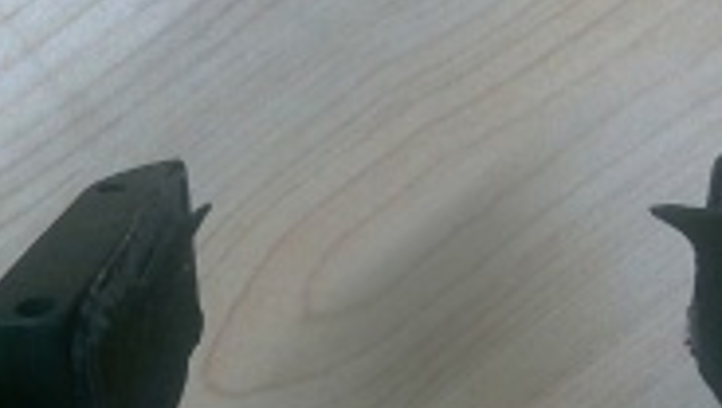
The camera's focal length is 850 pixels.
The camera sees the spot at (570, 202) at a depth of 0.148 m.
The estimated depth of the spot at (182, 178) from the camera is 0.110 m.
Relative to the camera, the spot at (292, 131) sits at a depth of 0.151 m.
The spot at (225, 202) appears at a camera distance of 0.152 m.
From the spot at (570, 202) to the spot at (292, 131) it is 0.050 m.
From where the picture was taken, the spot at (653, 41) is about 0.148 m away.
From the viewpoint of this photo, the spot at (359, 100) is 0.151 m away.
